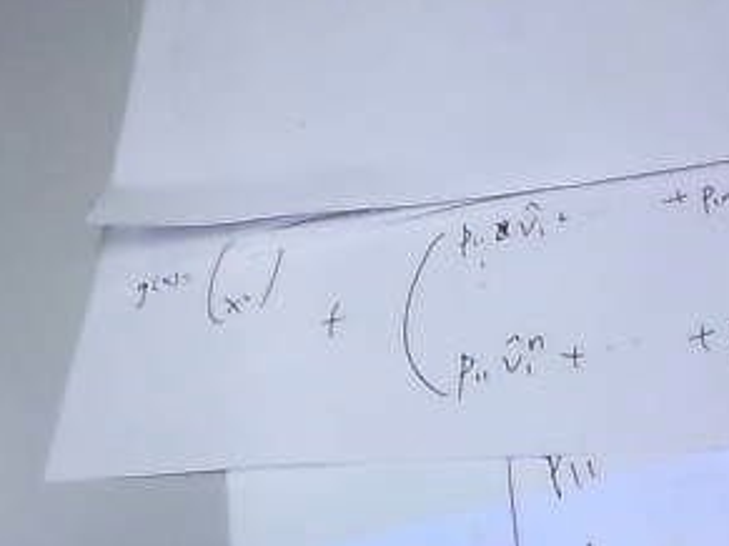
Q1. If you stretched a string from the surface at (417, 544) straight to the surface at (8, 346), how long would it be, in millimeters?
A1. Somewhere around 110 mm.

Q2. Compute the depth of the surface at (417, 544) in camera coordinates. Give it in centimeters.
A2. I'd estimate 20.5 cm.

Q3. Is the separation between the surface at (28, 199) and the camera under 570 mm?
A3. Yes

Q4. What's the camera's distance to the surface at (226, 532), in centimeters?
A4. Depth: 21.7 cm.

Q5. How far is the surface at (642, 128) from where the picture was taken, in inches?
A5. That's 10.0 in.

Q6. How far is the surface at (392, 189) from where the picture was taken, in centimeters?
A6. 26.0 cm from the camera.

